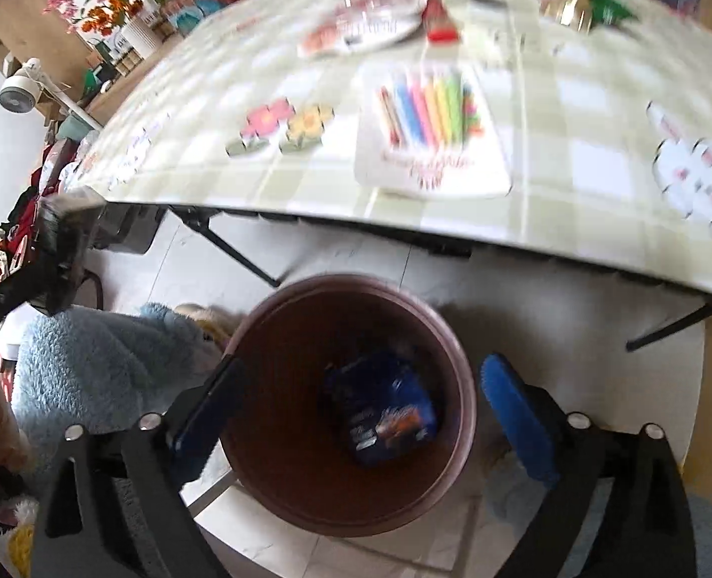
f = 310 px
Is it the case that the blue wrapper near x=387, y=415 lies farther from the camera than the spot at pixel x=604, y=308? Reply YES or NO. NO
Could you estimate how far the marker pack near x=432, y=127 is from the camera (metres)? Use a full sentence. The camera is separated from the marker pack near x=432, y=127 by 0.132 m.
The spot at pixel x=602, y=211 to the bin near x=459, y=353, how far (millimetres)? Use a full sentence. The direct distance between the spot at pixel x=602, y=211 and the bin near x=459, y=353 works out to 171 mm.
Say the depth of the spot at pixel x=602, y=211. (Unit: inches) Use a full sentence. From the viewpoint of this photo, the spot at pixel x=602, y=211 is 3.9 in away.
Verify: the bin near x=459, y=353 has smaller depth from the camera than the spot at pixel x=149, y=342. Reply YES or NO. YES
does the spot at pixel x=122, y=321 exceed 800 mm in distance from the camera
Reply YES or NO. NO
